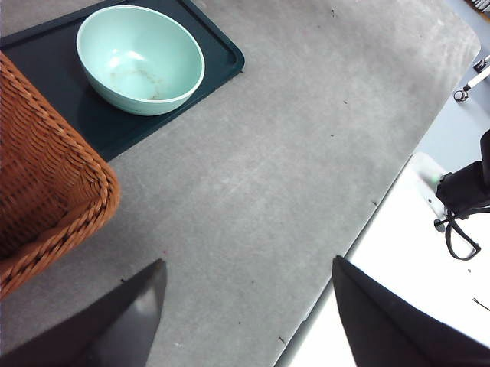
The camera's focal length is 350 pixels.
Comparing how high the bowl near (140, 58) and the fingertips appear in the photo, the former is higher.
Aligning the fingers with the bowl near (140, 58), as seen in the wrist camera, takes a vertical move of 66 mm up.
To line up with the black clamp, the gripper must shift right.
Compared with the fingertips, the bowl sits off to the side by 126 mm left.
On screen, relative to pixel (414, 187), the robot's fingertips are lower.
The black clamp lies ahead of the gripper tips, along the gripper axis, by 329 mm.
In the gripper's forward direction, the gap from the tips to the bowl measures 317 mm.
